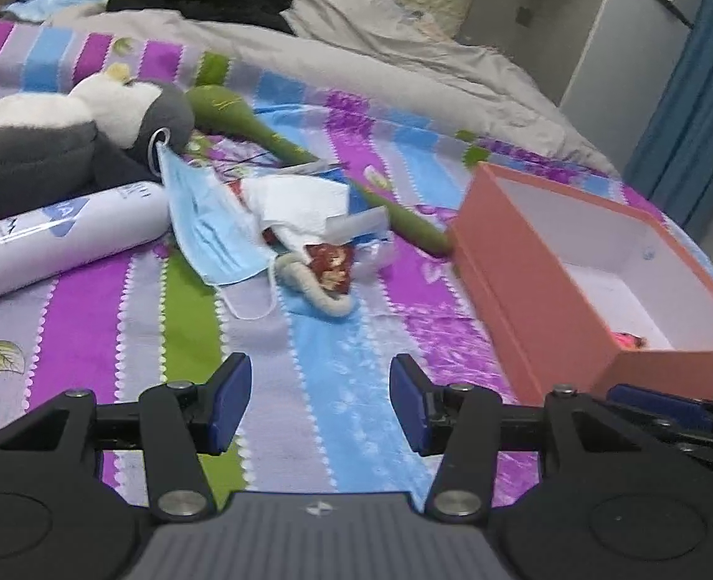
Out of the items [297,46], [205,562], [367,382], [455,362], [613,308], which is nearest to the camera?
[205,562]

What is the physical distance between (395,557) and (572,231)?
64.8 centimetres

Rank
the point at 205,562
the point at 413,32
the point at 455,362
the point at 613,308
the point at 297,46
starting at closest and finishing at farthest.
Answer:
the point at 205,562 → the point at 455,362 → the point at 613,308 → the point at 297,46 → the point at 413,32

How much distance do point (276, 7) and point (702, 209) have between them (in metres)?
2.258

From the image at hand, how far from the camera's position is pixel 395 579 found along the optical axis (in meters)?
0.048

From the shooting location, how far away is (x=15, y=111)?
12.90 inches

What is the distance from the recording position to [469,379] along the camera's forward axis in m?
0.385

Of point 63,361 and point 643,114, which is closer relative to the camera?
point 63,361

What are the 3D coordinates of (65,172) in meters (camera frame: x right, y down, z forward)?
(-0.272, -0.107, 0.365)

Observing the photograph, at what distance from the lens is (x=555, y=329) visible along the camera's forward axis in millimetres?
369

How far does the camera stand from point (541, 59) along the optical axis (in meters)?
2.007

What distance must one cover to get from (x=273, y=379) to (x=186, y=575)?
30.1cm

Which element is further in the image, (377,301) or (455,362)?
(377,301)

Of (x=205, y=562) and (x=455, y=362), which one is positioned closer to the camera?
(x=205, y=562)

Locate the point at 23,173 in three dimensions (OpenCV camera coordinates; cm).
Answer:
(-28.8, -9.7, 31.9)

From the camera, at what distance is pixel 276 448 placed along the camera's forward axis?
0.300 metres

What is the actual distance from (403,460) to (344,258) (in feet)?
0.645

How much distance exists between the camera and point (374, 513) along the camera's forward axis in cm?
6.0

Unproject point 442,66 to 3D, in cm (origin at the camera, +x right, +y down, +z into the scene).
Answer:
(22.4, -55.3, 106.2)

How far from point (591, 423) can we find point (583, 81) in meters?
2.276

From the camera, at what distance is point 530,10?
1.991 m

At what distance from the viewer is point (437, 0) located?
1825mm

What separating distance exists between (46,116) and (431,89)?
68.2 cm
